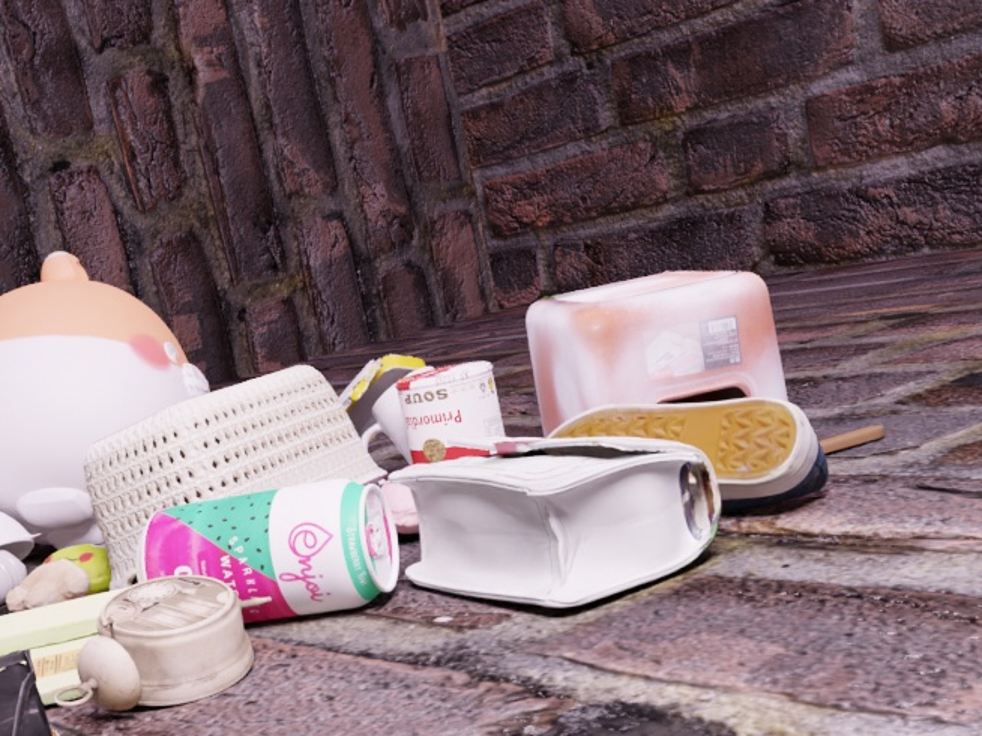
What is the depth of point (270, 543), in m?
0.901
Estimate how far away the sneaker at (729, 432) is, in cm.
100.4
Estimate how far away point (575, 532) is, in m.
0.860
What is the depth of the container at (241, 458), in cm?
112.8
